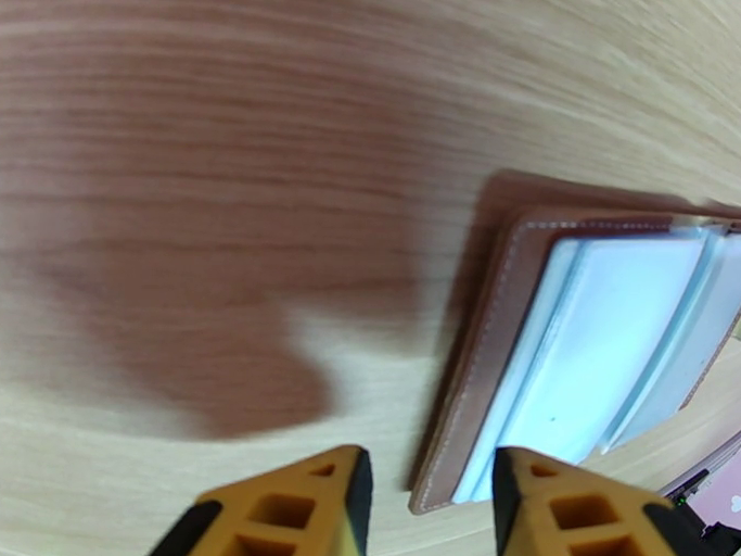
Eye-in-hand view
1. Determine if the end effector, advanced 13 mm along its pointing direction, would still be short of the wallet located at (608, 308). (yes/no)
yes
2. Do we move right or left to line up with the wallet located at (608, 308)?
right
